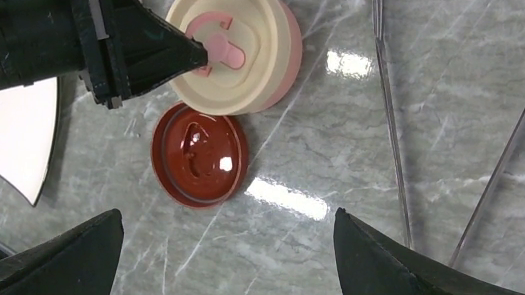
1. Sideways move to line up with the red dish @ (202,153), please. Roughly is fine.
Left 36 millimeters.
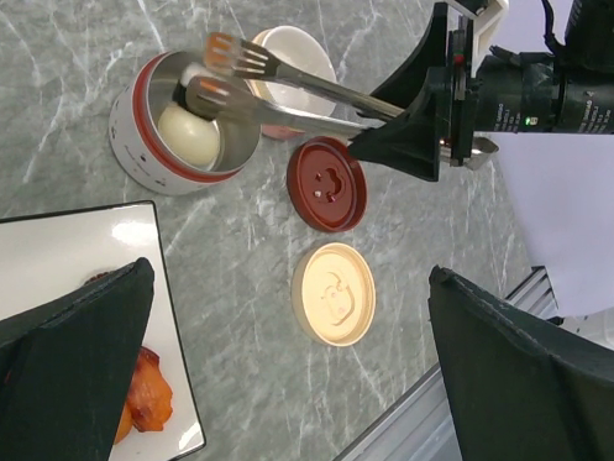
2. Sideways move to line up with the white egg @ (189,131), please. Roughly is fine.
Left 99 millimeters.
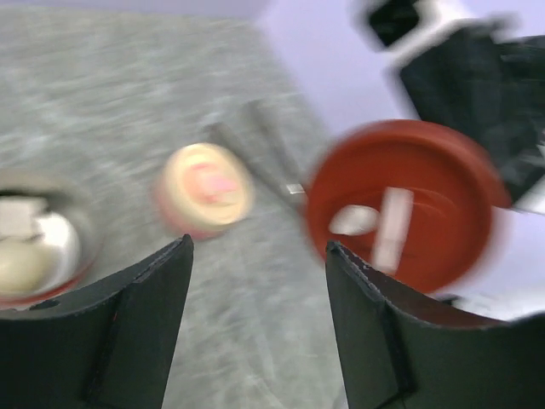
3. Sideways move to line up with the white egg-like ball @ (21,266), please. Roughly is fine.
Left 202 millimeters.
